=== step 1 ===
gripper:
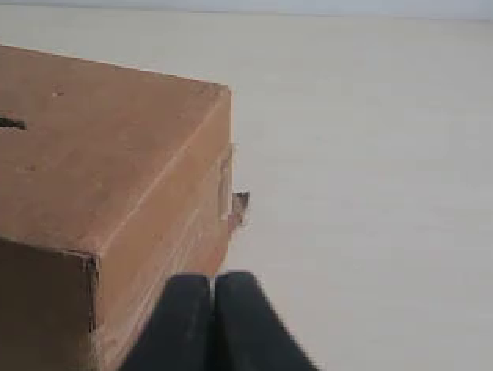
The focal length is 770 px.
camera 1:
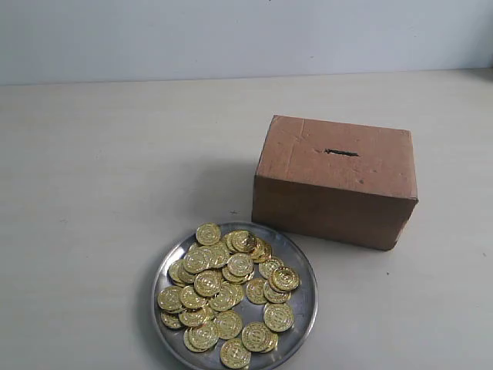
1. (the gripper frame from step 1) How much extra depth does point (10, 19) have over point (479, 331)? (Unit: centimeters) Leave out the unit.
28.3
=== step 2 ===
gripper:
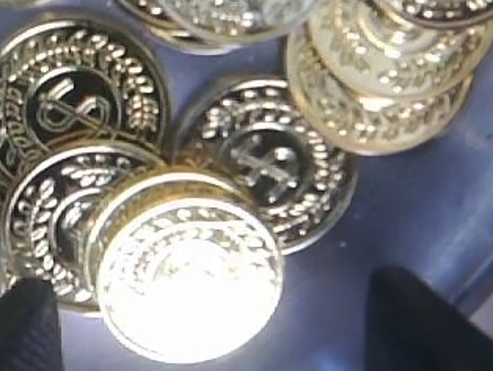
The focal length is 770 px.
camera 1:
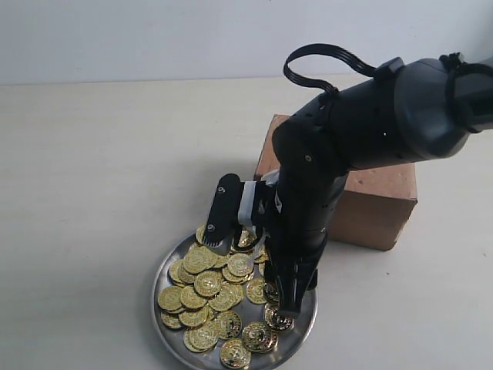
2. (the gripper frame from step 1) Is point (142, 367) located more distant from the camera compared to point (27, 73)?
no
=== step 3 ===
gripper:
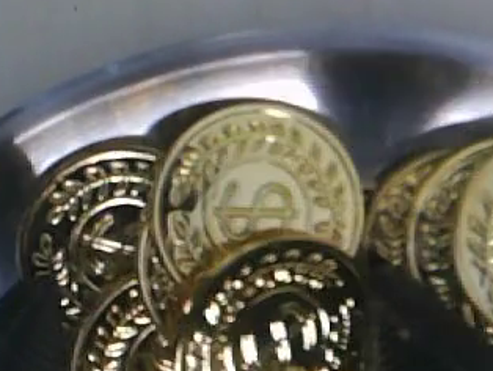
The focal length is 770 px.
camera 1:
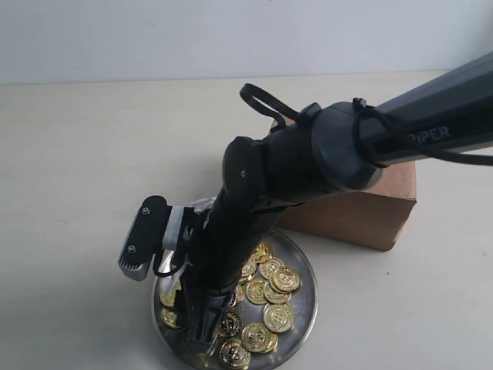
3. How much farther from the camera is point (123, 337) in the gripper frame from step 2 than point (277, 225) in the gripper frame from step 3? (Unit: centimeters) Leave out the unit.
2.1
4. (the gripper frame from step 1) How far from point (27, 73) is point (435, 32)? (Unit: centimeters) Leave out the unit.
39.4
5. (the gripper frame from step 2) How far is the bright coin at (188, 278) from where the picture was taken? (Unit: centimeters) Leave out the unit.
14.1
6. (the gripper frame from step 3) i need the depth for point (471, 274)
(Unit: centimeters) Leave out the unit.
12.2
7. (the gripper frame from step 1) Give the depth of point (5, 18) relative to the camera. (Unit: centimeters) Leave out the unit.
66.9
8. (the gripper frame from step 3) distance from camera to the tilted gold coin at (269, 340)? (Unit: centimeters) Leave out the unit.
11.8
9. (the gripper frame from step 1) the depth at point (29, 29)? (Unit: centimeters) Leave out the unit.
65.2
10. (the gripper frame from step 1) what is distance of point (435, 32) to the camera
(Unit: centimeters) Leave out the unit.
65.0
